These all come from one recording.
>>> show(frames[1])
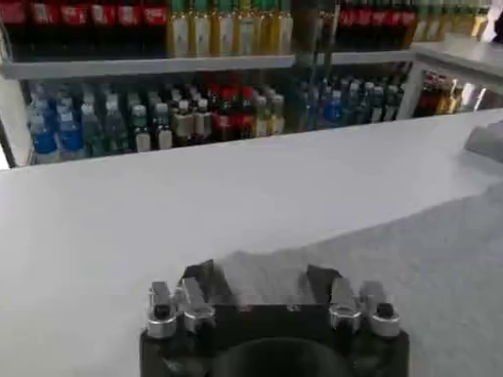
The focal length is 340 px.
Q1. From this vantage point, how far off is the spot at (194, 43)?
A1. Its depth is about 1.029 metres.

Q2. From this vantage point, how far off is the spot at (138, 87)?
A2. Roughly 1.074 metres.

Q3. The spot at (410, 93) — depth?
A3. 1.289 metres from the camera.

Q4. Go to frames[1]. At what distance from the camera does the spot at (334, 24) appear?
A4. That's 1.089 metres.

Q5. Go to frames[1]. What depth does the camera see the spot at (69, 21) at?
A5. 0.876 metres or so.

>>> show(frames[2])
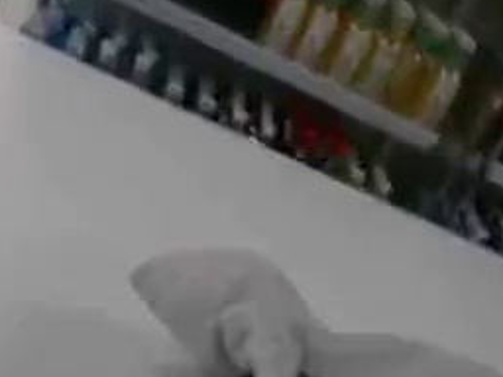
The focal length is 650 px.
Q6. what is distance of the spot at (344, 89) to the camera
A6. Estimated at 1.344 metres.

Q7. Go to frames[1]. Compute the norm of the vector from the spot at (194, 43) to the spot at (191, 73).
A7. It's about 0.106 metres.

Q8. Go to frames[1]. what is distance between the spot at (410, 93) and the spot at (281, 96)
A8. It's about 0.488 metres.

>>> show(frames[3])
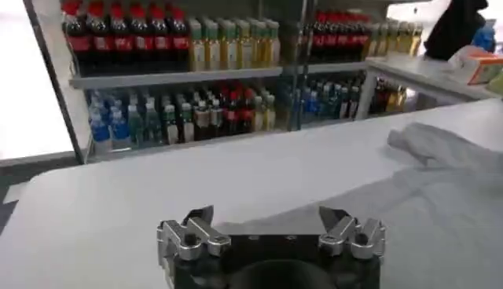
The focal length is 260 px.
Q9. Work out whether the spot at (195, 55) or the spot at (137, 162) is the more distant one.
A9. The spot at (195, 55) is the farther one.

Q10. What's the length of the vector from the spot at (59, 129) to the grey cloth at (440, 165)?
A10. Best guess: 1.868 metres.

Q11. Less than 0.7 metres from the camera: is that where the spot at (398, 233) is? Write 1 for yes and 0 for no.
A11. 1

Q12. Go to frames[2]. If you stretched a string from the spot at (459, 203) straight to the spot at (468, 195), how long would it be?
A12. Straight line: 0.025 metres.

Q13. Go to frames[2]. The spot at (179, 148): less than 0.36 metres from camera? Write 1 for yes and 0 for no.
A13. 0

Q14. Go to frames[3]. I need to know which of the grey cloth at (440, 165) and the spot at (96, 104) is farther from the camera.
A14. Probably the spot at (96, 104).

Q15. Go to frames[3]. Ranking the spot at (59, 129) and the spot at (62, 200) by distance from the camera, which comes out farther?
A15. The spot at (59, 129) is further away.

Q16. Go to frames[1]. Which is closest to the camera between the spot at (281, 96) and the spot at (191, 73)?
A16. That would be the spot at (191, 73).

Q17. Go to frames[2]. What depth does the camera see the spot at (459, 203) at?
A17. It's about 1.348 metres away.

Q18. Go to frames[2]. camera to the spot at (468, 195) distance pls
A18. About 1.341 metres.

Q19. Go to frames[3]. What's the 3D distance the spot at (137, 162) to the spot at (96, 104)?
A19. Somewhere around 0.931 metres.

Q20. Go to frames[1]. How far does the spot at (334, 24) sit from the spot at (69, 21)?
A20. Roughly 0.777 metres in a straight line.

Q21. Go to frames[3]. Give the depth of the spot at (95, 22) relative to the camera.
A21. Its depth is about 0.918 metres.

